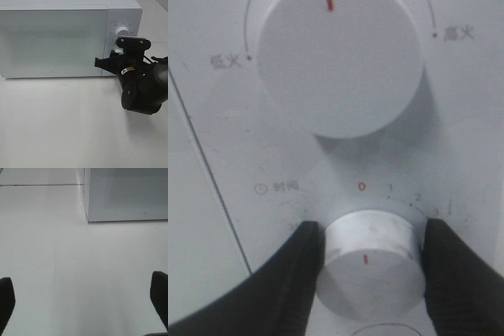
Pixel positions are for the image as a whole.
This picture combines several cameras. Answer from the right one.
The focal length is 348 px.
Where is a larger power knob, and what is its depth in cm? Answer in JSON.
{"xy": [339, 67], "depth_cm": 7.8}
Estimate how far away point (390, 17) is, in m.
0.073
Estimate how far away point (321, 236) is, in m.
0.122
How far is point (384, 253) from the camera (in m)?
0.107
